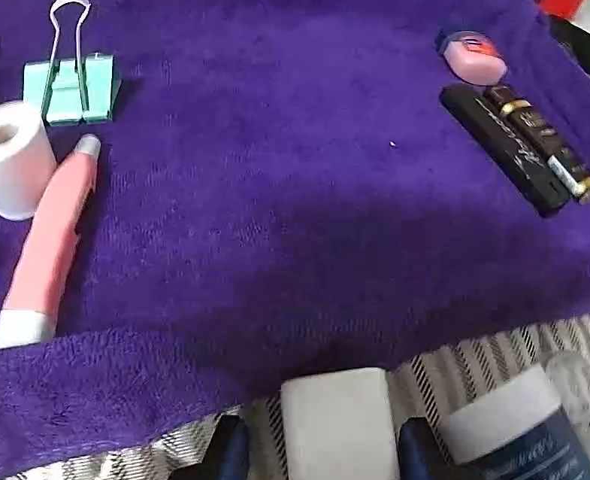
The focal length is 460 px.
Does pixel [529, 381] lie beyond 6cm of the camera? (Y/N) Y.
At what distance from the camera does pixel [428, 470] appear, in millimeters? ~84mm.
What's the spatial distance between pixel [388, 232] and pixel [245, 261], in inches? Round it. ~2in.
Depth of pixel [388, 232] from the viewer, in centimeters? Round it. ~16cm.
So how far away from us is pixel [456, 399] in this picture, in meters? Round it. ~0.13m.
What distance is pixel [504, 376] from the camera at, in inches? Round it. ~6in.
